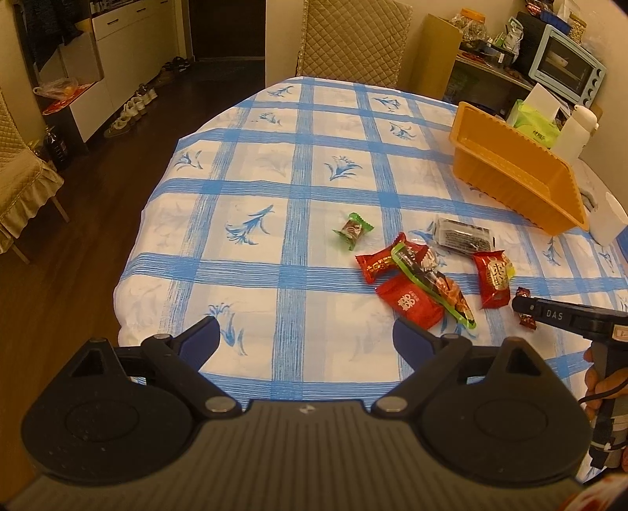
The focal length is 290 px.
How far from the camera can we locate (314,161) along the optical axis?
0.398 metres

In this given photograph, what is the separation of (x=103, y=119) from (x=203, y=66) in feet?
4.340

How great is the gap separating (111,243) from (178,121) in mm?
1062

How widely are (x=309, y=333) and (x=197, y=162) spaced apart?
0.931 ft

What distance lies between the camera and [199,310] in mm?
262

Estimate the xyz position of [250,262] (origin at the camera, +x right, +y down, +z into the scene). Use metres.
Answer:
(-0.058, 0.014, 0.297)

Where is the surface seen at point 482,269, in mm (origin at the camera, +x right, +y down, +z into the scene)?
(194, 23, 280)

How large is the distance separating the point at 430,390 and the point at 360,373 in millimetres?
191

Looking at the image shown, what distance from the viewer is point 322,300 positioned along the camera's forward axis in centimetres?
27.8

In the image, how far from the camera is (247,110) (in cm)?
47.6

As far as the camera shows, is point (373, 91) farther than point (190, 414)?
Yes

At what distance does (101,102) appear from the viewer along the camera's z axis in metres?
1.507

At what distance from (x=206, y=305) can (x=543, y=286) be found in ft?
1.391

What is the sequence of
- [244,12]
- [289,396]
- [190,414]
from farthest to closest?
[244,12], [289,396], [190,414]

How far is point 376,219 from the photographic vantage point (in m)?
0.343

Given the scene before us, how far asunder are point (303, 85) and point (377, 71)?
2.320 feet

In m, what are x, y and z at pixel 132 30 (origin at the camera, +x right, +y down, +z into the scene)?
(-1.366, -1.705, 1.493)

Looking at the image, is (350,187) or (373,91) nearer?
(350,187)

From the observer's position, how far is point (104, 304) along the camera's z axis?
3.286 ft

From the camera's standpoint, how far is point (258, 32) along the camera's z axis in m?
2.289

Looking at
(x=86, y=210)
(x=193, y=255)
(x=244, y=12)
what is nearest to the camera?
(x=193, y=255)

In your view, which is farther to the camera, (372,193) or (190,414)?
(372,193)

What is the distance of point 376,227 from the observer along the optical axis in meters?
0.336
